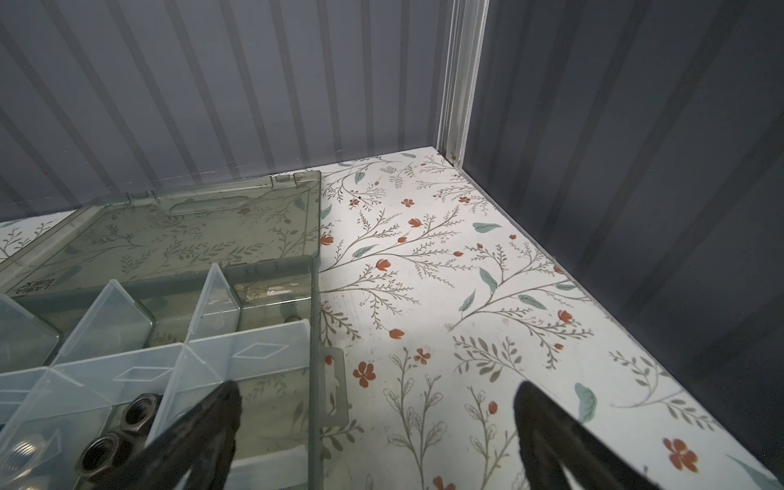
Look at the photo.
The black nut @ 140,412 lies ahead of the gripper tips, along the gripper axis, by 2.2 inches.
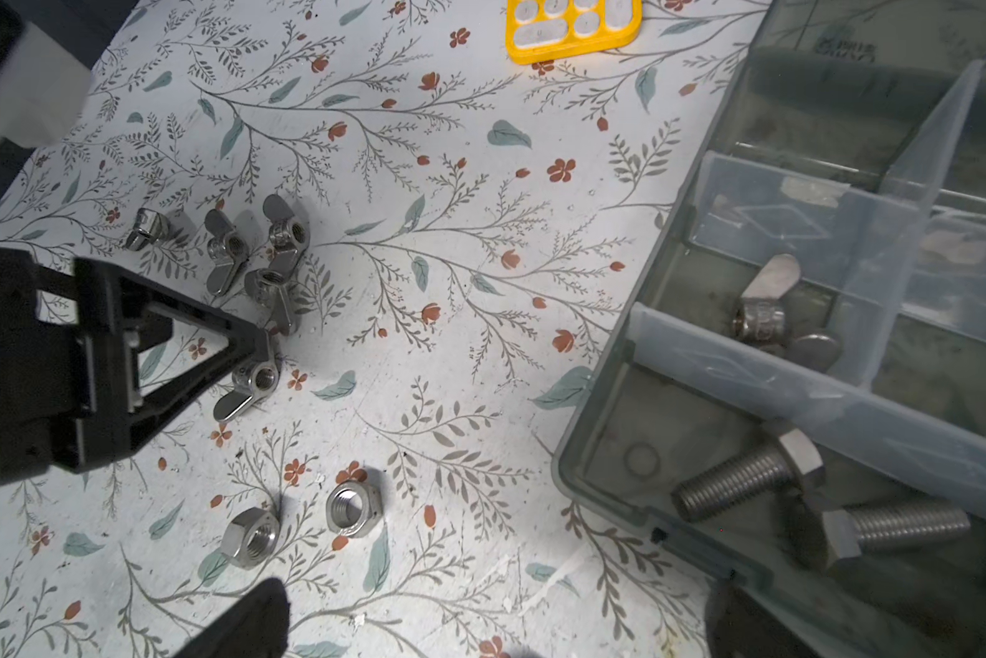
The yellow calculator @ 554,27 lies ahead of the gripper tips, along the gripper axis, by 10.5 inches.
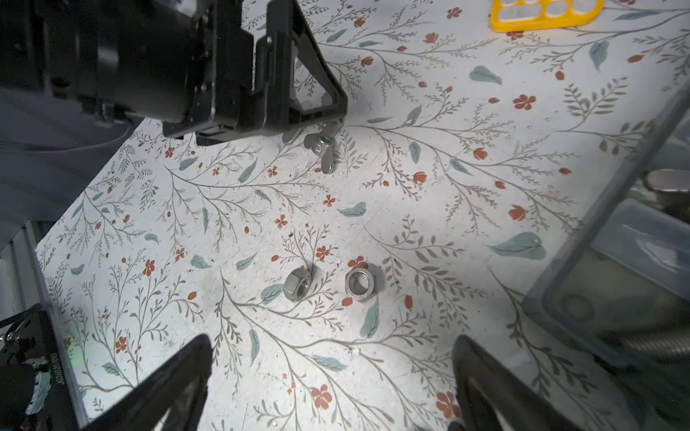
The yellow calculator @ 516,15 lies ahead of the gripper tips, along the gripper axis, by 9.0 inches.
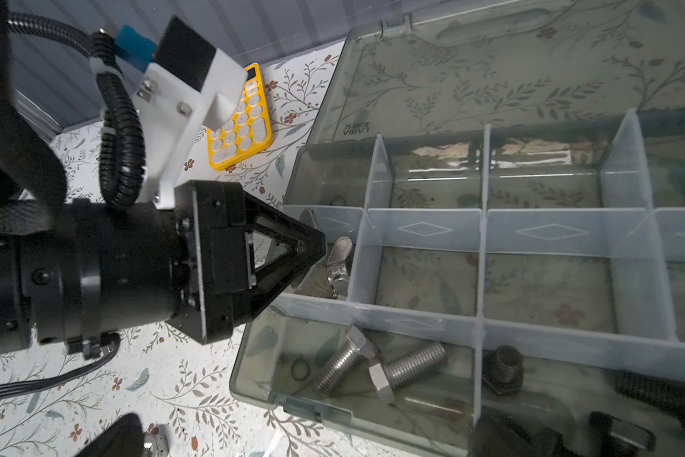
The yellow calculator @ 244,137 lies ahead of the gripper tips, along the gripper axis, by 13.6 inches.
